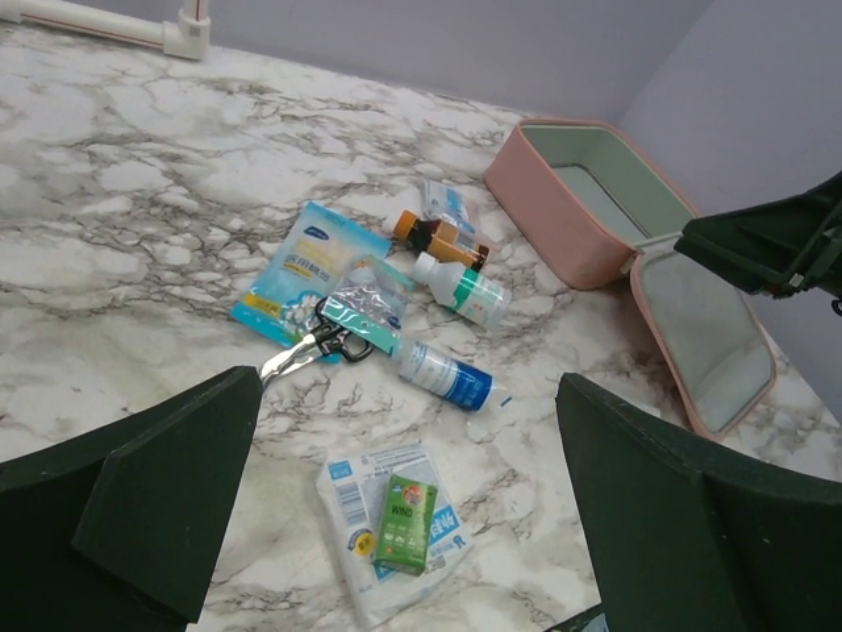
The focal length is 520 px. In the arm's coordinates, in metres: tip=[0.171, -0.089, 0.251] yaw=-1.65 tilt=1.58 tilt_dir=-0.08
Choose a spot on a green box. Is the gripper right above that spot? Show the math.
Green box: at (411, 499)
Where the gripper would land: (264, 584)
Error right in the image: about 0.084 m
Error up in the image: about 0.055 m
Image right, in the arm's axes = (cos(yaw), sin(yaw)) = (cos(-1.65), sin(-1.65)) = (-0.079, -0.997)
Image up, in the arm's axes = (-sin(yaw), cos(yaw)) = (0.997, -0.079)
Move = error right * image right + error up * image up = 0.084 * (-0.079, -0.997) + 0.055 * (0.997, -0.079) = (0.048, -0.088) m
Target = tip + move = (0.171, -0.089) + (0.048, -0.088) = (0.219, -0.177) m
Distance to move = sqrt(0.048^2 + (-0.088)^2) = 0.100 m
Lined up (within 0.02 m)? 0.100 >= 0.02, so no
